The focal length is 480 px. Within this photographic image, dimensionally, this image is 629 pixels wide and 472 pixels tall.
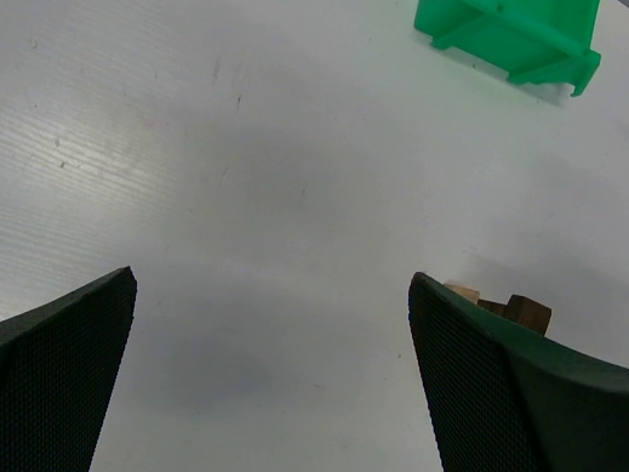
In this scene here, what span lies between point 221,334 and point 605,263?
0.401 m

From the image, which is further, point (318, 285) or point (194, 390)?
point (318, 285)

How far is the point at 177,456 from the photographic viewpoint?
1.126 ft

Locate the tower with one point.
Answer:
(514,311)

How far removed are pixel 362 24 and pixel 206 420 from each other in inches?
13.26

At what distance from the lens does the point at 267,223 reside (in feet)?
1.194

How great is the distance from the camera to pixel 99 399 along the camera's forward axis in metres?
0.122

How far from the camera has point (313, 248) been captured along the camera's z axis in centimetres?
37.9

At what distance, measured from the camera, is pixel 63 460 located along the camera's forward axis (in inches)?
4.04

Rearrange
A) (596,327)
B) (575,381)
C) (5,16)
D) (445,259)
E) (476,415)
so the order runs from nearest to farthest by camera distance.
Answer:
(575,381) → (476,415) → (5,16) → (445,259) → (596,327)

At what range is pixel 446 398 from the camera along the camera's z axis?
0.115 m

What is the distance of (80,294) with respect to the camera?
0.384ft

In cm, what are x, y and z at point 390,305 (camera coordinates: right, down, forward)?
(6.4, 5.8, 40.8)

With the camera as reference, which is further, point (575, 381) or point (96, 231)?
point (96, 231)

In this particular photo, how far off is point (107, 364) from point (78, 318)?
2.3 centimetres

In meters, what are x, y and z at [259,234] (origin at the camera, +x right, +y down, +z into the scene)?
(-0.042, -0.001, 0.362)

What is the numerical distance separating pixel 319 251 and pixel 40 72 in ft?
0.775

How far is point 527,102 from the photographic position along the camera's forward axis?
0.460 m
